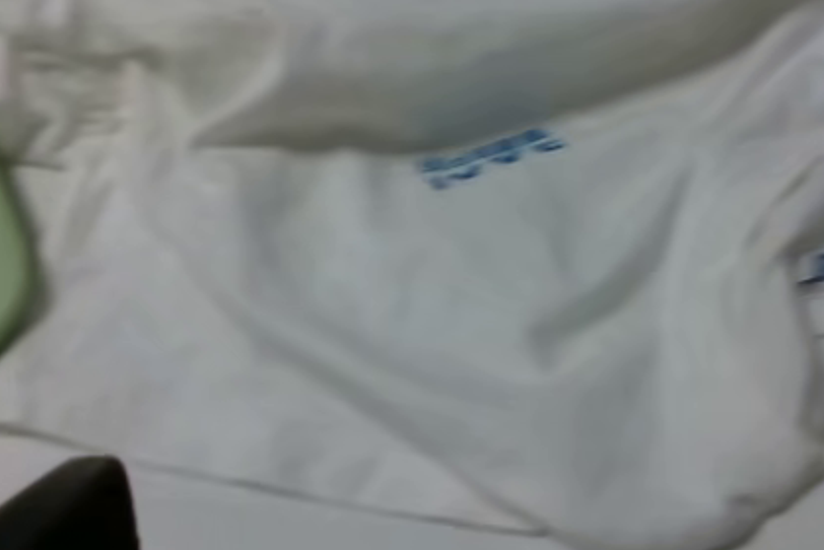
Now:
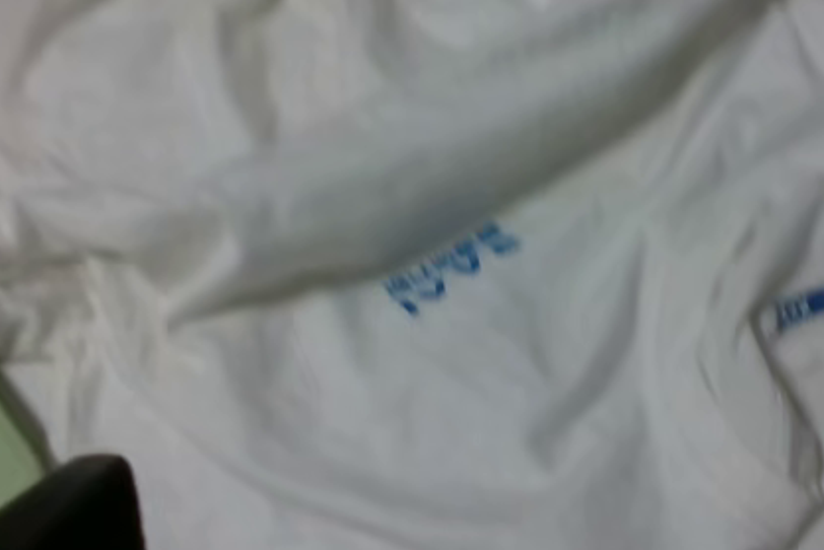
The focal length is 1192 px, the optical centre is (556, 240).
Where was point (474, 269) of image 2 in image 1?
[513, 161]
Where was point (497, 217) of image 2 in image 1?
[547, 124]
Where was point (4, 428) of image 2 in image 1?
[6, 214]
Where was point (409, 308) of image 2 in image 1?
[437, 185]
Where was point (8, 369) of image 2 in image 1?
[22, 171]
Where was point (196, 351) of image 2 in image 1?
[213, 181]
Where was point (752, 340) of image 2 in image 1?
[785, 278]
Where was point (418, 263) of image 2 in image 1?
[457, 151]
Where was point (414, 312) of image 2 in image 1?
[443, 189]
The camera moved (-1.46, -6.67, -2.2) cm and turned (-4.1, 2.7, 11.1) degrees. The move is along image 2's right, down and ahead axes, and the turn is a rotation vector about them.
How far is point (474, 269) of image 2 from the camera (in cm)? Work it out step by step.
Same point in image 1: (513, 161)
Lens distortion: small
Without the rotation = (513, 161) rotated by (4.1, -2.7, -11.1) degrees = (434, 90)
Disparity in y = 90 - 269 = -179 px
Pixels from centre = 90 - 240 = -150 px
Depth = (focal length × move down - pixels from centre × move ahead) / disparity = (1192 × (-6.67) - (-150) × (-2.2)) / (-179) = (-7950.64 - 330) / (-179) = -8280.64 / (-179) = 46.3 cm
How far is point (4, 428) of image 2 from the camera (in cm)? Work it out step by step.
Same point in image 1: (6, 214)
Lens distortion: small
Without the rotation = (6, 214) rotated by (4.1, -2.7, -11.1) degrees = (-67, 242)
Disparity in y = 242 - 428 = -186 px
Pixels from centre = 242 - 240 = 2 px
Depth = (focal length × move down - pixels from centre × move ahead) / disparity = (1192 × (-6.67) - 2 × (-2.2)) / (-186) = (-7950.64 - (-4.4)) / (-186) = -7946.24 / (-186) = 42.7 cm
